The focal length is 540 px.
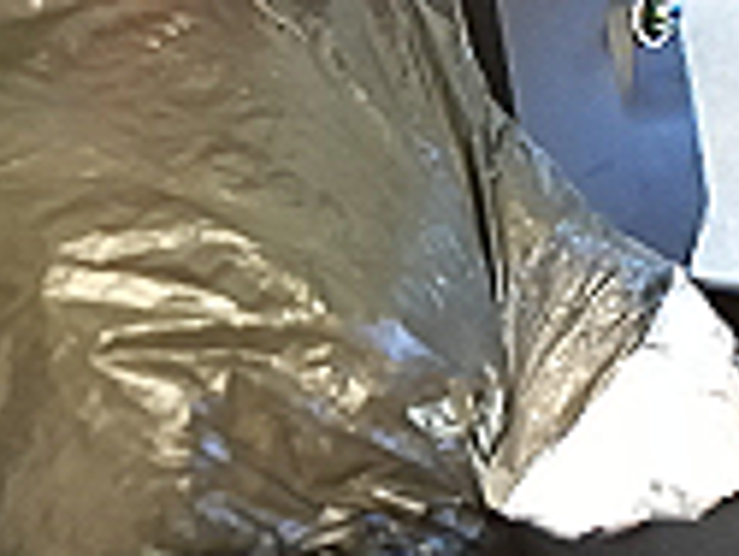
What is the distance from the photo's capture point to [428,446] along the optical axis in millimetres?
122

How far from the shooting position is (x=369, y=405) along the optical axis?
0.123 metres

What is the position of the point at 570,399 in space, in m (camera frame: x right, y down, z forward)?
(0.048, 0.029, 0.130)

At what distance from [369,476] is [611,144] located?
1.701ft

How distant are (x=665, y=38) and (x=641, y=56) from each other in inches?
1.04

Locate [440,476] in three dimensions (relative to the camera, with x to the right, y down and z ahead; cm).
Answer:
(1.6, 4.5, 12.2)

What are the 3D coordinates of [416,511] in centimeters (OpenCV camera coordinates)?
(1.0, 5.2, 12.1)

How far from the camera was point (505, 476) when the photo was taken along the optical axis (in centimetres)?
12.6

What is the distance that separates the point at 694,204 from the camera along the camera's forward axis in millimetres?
586

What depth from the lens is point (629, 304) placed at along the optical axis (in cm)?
13.6

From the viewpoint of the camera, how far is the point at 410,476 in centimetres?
12.2

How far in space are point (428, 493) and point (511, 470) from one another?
0.81 inches

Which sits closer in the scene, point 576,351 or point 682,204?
point 576,351

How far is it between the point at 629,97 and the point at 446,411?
54.1cm

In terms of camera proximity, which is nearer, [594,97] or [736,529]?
[736,529]

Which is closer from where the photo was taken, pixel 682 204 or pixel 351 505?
pixel 351 505

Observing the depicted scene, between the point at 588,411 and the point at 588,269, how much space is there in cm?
3.5

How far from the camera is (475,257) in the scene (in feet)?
0.432

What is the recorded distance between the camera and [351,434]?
4.85 inches

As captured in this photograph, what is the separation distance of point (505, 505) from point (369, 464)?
0.033 meters

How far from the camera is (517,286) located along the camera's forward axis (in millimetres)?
135
